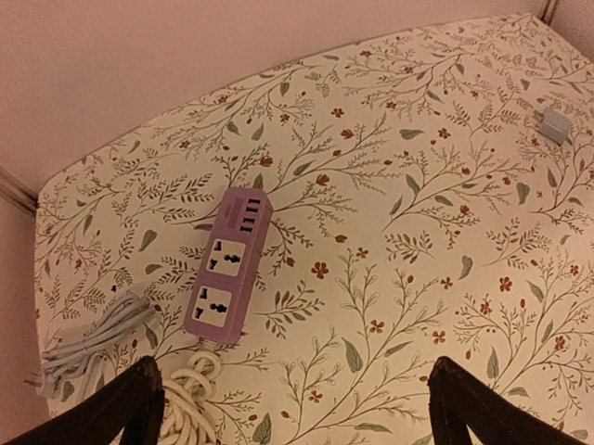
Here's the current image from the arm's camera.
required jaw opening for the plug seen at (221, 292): 5.3 centimetres
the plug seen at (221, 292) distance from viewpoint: 28.4 centimetres
